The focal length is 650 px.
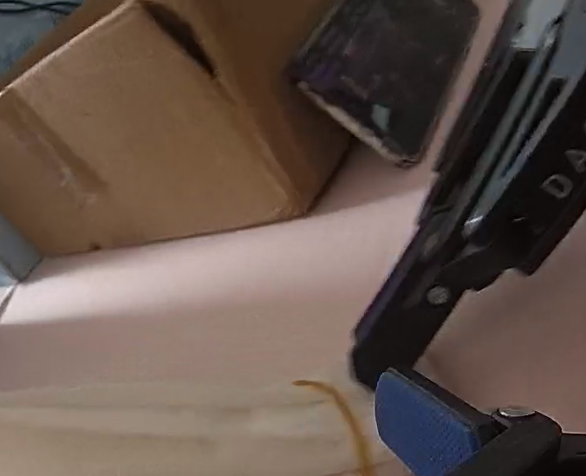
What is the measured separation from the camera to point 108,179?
0.380 meters

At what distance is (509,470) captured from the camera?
0.289 feet

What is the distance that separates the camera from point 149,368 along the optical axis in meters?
0.308

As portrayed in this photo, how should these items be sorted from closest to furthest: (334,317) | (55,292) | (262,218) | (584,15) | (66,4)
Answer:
1. (584,15)
2. (334,317)
3. (262,218)
4. (55,292)
5. (66,4)

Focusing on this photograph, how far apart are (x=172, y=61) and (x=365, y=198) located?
0.111 meters

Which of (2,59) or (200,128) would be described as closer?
(200,128)

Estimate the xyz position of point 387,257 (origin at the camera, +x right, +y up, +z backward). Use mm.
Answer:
(39, -8, -269)

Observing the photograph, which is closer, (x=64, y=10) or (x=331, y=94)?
(x=331, y=94)

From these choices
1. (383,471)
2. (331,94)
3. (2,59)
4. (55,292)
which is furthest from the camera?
(2,59)

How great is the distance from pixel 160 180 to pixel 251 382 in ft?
0.484

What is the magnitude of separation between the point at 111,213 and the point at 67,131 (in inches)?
2.88

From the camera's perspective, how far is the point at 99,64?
11.72 inches

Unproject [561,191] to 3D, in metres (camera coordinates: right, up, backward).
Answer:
(0.057, 0.009, -0.128)

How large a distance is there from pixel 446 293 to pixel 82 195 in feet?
1.006

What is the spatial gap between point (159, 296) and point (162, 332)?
1.49 inches

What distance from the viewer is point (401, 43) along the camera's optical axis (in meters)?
0.336

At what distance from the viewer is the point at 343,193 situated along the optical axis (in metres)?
0.328

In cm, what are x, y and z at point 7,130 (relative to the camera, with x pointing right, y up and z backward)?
(-18.4, 7.0, -38.9)

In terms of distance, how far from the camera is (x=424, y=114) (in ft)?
1.052

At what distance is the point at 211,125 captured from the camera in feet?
1.001

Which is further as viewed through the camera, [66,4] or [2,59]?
[66,4]

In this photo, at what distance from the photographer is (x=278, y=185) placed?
0.320 metres

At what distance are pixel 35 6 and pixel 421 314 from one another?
51.3cm
